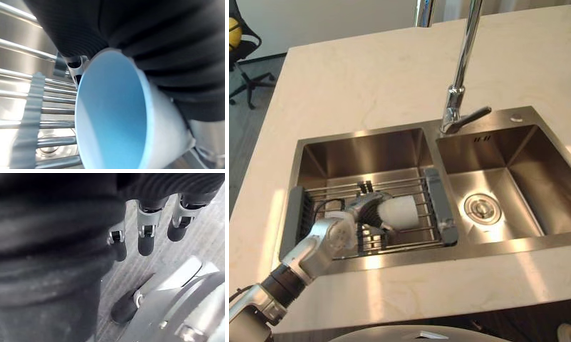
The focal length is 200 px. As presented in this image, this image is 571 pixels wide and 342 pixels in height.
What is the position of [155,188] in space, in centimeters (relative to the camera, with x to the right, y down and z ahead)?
(2.0, -3.2, 10.2)

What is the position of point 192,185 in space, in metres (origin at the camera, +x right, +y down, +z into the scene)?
(0.039, -0.035, 0.108)

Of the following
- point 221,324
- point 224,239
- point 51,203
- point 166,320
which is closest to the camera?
point 51,203

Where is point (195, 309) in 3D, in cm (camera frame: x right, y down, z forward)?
(4.6, 2.9, 11.1)

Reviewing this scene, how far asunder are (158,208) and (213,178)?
0.238 ft

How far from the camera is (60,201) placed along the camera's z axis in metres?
0.053

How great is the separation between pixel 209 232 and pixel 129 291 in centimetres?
27.4

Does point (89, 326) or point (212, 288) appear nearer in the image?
point (89, 326)

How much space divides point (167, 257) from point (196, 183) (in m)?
0.496

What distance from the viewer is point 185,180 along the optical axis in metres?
0.103

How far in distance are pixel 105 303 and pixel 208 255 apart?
32.3cm

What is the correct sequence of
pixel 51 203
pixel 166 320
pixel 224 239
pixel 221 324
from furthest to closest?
pixel 224 239 → pixel 166 320 → pixel 221 324 → pixel 51 203

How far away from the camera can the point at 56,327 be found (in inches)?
2.18

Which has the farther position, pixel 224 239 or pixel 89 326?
pixel 224 239

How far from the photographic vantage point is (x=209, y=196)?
0.133 meters

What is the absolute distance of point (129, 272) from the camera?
1.942ft

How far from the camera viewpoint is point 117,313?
1.856 ft

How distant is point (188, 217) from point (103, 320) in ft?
1.542

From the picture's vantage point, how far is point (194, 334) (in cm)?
9.8

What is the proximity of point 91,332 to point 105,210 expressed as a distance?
3.9cm

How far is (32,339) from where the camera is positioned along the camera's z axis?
2.14 inches

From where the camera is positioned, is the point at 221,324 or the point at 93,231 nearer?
the point at 93,231

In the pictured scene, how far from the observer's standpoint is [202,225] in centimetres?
58.9
